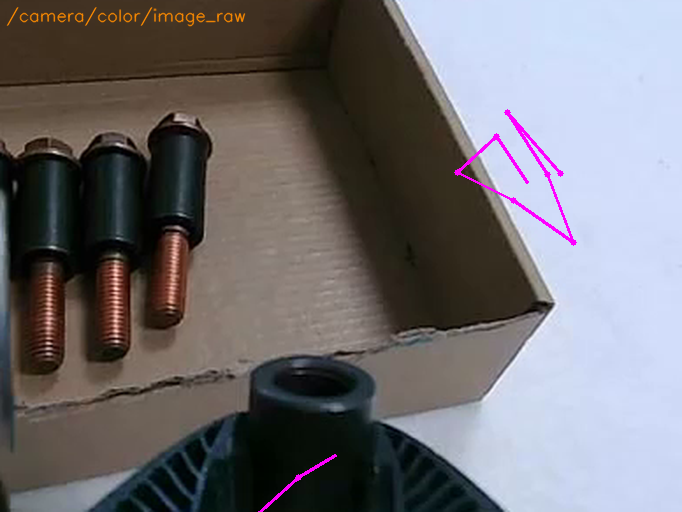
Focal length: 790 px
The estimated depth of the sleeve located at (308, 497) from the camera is 121 millimetres.
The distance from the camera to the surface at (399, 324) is 245 millimetres.
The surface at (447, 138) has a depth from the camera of 235 millimetres.
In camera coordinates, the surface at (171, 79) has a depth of 293 millimetres.
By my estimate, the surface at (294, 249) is 256 millimetres from the camera.
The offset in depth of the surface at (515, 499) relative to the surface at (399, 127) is -46 millimetres.
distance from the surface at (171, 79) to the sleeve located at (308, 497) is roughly 207 millimetres
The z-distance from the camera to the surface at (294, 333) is 237 millimetres.
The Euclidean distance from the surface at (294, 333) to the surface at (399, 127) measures 77 millimetres.
